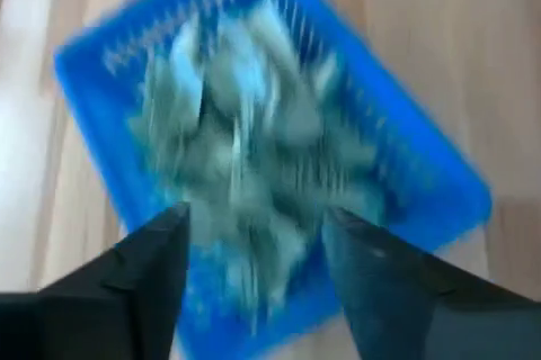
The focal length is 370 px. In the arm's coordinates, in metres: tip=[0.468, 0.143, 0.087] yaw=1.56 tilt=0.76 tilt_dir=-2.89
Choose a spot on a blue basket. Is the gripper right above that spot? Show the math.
Blue basket: pixel (441, 191)
Going straight down, the gripper lands at: (280, 246)
Error right in the image: about 0.060 m
Error up in the image: about 0.015 m
Image right, in the arm's axes = (cos(yaw), sin(yaw)) = (cos(1.56), sin(1.56)) = (0.011, 1.000)
Image up, in the arm's axes = (-sin(yaw), cos(yaw)) = (-1.000, 0.011)
Move = error right * image right + error up * image up = 0.060 * (0.011, 1.000) + 0.015 * (-1.000, 0.011) = (-0.014, 0.060) m
Goal = tip + move = (0.468, 0.143) + (-0.014, 0.060) = (0.454, 0.203) m
Distance to move = sqrt((-0.014)^2 + 0.060^2) = 0.062 m
Lined up (within 0.02 m)? 0.062 >= 0.02, so no
